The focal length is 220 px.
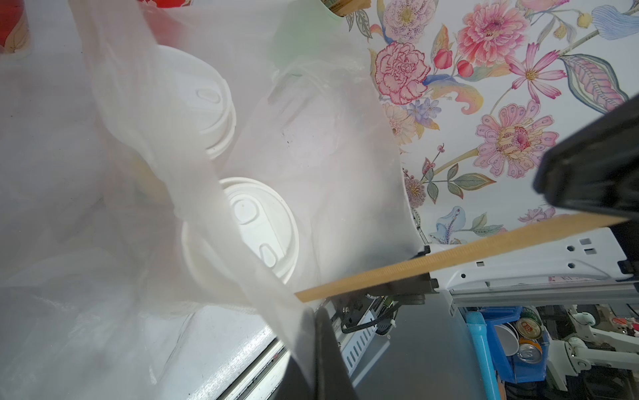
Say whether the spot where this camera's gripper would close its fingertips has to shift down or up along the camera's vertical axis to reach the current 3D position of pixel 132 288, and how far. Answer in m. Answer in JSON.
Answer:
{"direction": "down", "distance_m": 0.045}

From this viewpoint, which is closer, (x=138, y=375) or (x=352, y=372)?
(x=138, y=375)

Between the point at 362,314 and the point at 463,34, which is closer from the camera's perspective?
the point at 362,314

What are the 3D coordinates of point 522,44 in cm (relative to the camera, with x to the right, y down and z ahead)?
(41.1, -28.0, 44.4)

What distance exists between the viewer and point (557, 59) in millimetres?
423

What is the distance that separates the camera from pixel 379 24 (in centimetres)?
59.3

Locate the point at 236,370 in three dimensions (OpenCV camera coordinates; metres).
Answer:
(-0.100, 0.206, 0.280)

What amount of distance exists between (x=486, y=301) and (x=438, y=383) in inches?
9.53

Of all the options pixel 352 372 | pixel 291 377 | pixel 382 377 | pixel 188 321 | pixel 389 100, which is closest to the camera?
pixel 291 377

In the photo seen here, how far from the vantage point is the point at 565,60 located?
0.417 meters

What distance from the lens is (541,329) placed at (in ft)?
2.060

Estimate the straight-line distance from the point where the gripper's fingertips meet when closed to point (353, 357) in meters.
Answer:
0.370

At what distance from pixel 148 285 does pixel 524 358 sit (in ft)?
2.998

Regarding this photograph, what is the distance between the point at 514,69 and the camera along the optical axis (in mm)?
462

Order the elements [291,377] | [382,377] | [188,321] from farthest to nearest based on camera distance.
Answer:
[382,377], [188,321], [291,377]

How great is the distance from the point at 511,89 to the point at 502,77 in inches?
1.20

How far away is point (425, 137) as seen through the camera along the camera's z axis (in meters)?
0.606

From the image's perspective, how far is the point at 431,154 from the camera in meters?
0.610

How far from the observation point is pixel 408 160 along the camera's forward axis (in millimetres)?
653

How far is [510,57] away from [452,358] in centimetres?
66.5

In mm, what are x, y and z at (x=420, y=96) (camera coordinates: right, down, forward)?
(272, -240, 584)

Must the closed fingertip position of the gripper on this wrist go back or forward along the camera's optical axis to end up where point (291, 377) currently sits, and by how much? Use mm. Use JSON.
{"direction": "back", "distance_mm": 33}

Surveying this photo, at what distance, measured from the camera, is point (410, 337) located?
0.498m

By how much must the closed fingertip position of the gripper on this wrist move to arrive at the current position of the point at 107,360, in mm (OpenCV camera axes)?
(-203, 100, 122)

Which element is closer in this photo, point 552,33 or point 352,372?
point 352,372

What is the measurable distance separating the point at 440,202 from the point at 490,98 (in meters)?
0.262

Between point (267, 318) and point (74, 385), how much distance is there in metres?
0.249
